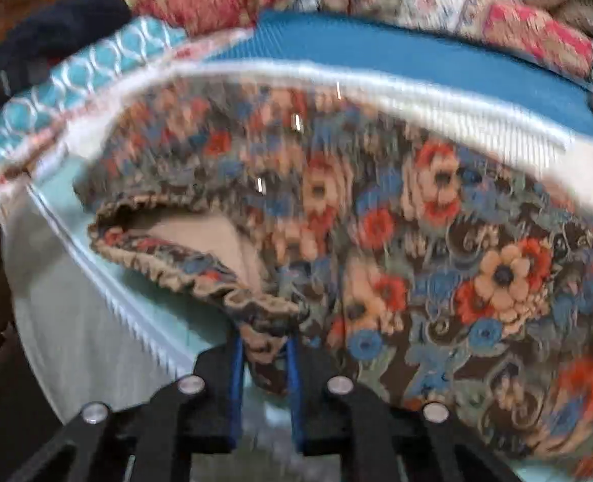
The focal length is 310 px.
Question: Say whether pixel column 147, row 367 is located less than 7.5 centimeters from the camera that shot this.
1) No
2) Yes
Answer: 1

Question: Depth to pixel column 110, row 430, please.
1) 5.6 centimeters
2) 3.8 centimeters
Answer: 1

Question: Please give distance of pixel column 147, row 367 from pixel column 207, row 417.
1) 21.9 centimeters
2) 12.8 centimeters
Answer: 2

